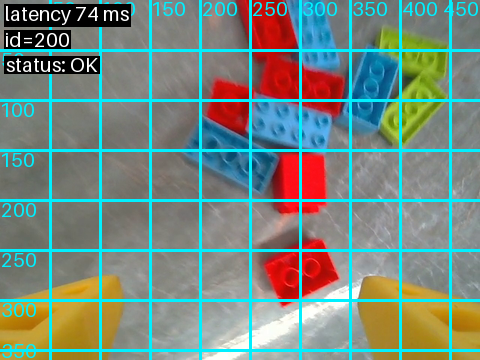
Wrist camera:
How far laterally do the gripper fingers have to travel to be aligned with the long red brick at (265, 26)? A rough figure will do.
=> Right: 2 cm.
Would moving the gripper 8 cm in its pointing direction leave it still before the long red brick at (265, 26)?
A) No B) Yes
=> B) Yes
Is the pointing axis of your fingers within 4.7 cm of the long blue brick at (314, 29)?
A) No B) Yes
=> A) No
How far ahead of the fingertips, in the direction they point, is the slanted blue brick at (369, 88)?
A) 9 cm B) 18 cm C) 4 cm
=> B) 18 cm
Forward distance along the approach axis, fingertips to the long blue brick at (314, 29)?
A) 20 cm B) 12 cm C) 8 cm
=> A) 20 cm
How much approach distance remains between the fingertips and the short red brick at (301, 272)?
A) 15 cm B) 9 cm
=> B) 9 cm
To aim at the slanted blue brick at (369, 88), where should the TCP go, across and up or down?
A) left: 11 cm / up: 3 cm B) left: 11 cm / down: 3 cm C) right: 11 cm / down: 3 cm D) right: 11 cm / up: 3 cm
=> D) right: 11 cm / up: 3 cm
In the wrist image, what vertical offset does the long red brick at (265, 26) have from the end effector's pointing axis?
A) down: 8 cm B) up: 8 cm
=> B) up: 8 cm
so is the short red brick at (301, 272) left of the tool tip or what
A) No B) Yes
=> A) No
